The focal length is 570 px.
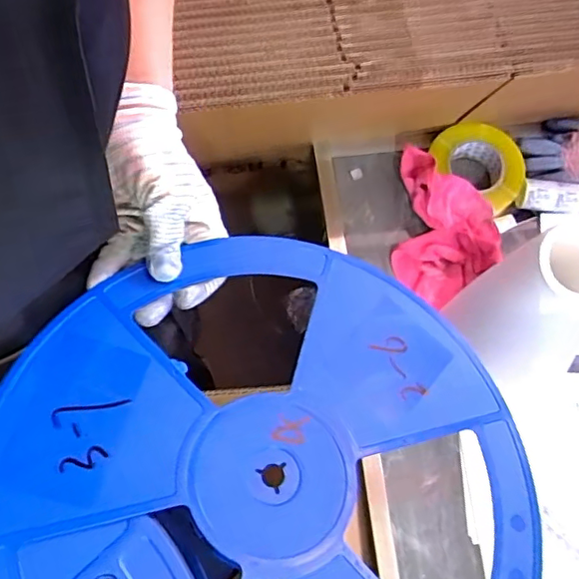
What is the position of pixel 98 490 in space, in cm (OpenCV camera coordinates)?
(-10.4, 11.0, 31.0)

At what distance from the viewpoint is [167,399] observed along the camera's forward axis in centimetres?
34.3

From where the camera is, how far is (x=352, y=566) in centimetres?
31.4

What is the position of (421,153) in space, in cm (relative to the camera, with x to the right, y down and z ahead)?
(19.3, -19.9, 82.8)

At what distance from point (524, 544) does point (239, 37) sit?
0.59 meters

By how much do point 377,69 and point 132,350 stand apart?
468 mm

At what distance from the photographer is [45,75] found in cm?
18.9

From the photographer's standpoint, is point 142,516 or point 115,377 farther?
point 115,377

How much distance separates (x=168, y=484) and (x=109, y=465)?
0.113ft

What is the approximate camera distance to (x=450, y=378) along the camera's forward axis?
384 millimetres

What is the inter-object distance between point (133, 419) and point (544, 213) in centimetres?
69.7

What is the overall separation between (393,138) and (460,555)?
58.5cm

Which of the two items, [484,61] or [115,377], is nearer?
[115,377]

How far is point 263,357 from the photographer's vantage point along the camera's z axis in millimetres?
1169

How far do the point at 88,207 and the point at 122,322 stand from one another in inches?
5.26

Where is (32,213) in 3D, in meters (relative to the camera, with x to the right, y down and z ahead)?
(-0.103, -0.031, 0.227)

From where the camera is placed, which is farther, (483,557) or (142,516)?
(483,557)

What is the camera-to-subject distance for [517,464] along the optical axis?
359 millimetres

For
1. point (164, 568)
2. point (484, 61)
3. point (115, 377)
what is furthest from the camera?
point (484, 61)

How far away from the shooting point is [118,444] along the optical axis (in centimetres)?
32.4

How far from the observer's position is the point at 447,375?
385 millimetres

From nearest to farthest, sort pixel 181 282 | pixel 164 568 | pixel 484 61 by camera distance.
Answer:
pixel 164 568 → pixel 181 282 → pixel 484 61

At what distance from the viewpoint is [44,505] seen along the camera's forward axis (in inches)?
11.86
